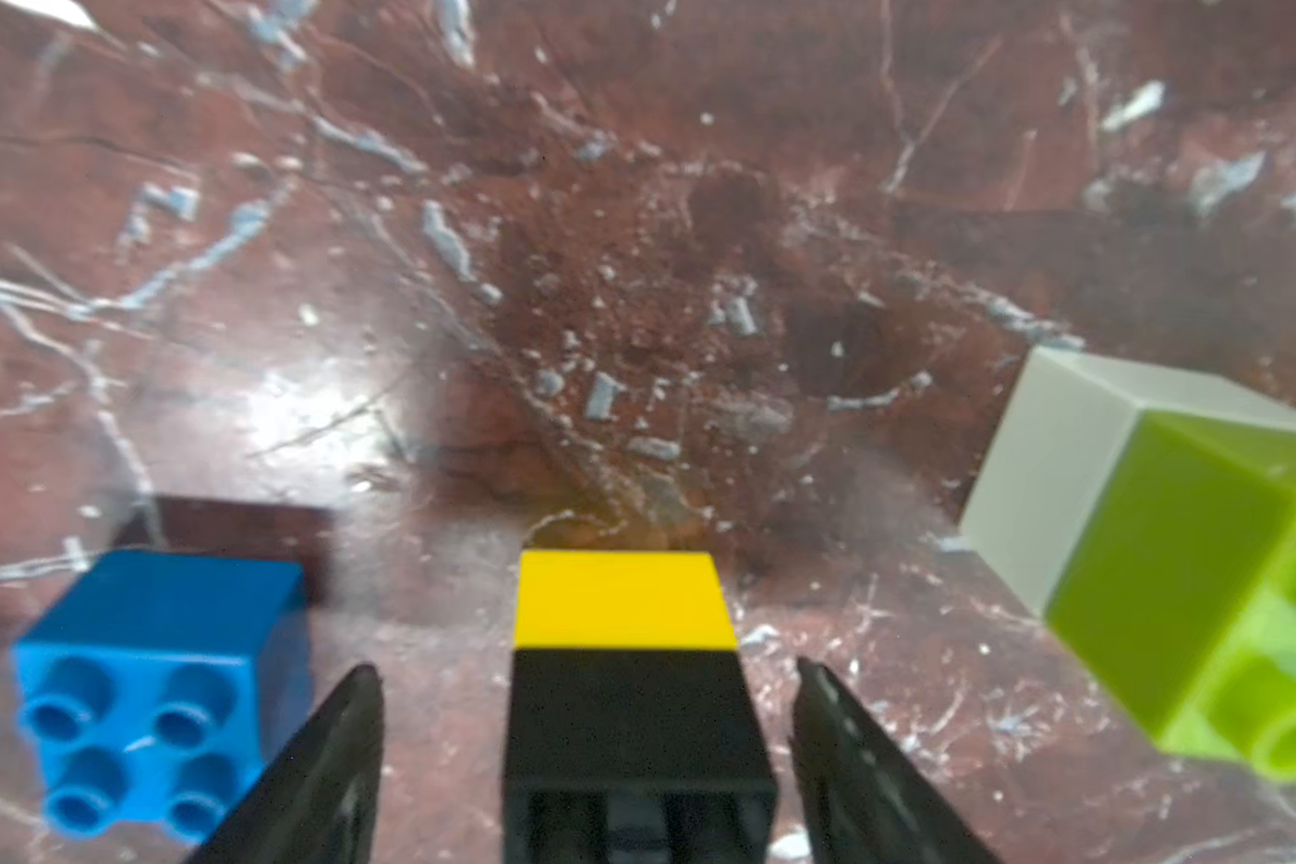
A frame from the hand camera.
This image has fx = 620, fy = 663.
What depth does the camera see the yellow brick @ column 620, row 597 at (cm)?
Looks like 9.0 centimetres.

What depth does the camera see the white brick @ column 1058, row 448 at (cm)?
Looks like 8.8 centimetres.

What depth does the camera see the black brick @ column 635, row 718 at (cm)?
Looks like 7.4 centimetres.

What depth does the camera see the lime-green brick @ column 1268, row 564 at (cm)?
Looks like 6.2 centimetres.

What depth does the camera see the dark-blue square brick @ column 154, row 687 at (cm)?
Looks like 8.7 centimetres.

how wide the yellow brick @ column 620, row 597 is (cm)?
I'd estimate 1.5 centimetres.

